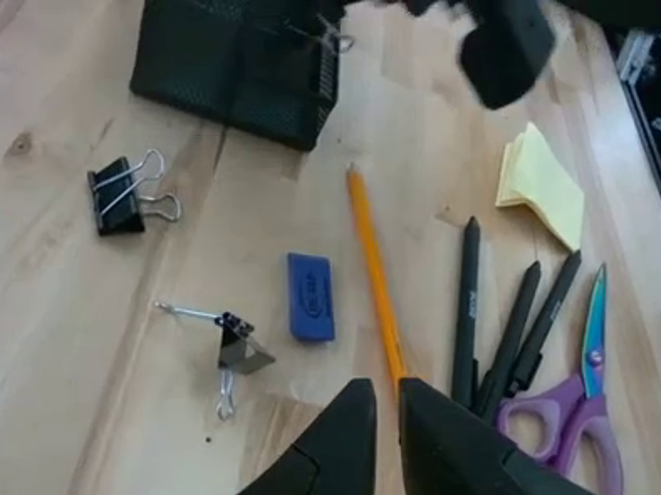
1. Looking at the blue eraser, how wide is it? Use centimetres.
2.1 centimeters
2. Quick one: depth of the orange pencil? Use centimetres.
31.8 centimeters
3. What's the range from the camera to the purple-handled scissors? Use centimetres.
29.2 centimeters
4. Can you tell how far the small binder clip at 123,207 is from the camera? Use centimetres.
24.0 centimeters
